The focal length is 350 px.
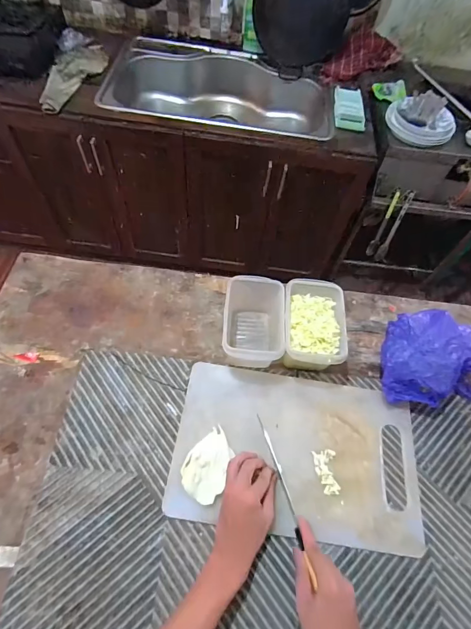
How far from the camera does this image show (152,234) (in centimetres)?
163.5

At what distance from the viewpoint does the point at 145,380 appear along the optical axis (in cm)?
62.7

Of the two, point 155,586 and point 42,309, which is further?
point 42,309

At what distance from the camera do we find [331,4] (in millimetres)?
1219

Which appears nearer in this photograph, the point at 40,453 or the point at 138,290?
the point at 40,453

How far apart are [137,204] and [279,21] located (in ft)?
2.894

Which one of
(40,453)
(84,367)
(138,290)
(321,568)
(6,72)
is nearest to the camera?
(321,568)

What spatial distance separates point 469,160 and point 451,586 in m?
1.227

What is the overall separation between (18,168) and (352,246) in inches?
56.81

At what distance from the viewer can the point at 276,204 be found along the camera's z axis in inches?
54.12

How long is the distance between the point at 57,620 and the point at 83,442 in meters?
0.221

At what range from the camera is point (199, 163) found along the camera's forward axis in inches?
51.67

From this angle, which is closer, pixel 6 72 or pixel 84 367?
pixel 84 367

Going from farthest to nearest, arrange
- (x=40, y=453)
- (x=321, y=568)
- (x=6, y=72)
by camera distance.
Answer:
(x=6, y=72), (x=40, y=453), (x=321, y=568)

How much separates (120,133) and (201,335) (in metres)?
1.009

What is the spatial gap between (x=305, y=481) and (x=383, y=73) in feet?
4.999

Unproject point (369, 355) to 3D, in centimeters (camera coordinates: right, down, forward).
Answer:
(26.5, 8.1, 68.8)

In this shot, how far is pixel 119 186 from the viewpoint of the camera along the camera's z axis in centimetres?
144.4

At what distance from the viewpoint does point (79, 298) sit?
711 millimetres

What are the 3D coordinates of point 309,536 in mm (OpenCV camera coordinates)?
(102, 303, 477)

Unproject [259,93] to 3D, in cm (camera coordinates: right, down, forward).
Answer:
(10.1, -94.3, 148.5)

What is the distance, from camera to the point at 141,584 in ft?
1.578

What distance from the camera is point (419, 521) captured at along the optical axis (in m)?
0.539
